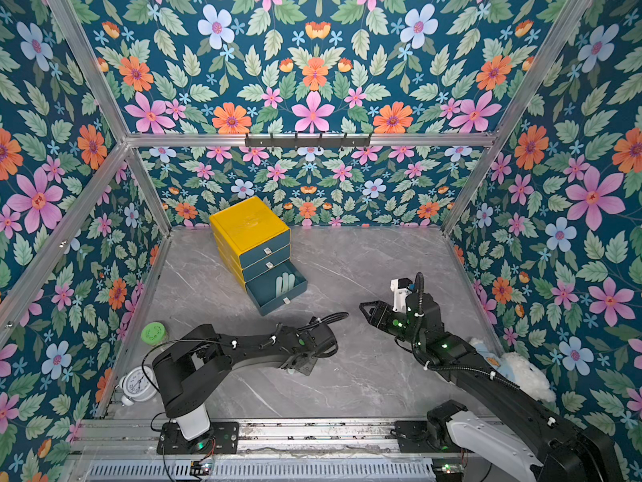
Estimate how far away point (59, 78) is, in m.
0.706
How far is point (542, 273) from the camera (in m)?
0.808
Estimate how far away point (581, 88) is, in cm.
69.9
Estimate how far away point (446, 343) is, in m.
0.602
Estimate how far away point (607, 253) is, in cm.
63.9
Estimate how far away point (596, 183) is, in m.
0.656
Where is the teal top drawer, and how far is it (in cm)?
(264, 250), 90.5 cm
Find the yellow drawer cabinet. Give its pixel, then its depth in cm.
(242, 226), 93.8 cm
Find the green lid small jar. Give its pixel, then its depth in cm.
(154, 333), 88.5 cm
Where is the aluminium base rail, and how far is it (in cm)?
(362, 436), 76.3 cm
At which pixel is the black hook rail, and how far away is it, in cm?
(272, 142), 93.0 cm
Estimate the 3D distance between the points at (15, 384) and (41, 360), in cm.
7.0
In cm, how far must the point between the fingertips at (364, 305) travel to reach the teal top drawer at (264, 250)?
33.7
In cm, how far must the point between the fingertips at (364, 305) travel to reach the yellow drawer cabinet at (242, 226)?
44.3
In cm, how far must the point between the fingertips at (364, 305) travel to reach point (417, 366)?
25.7
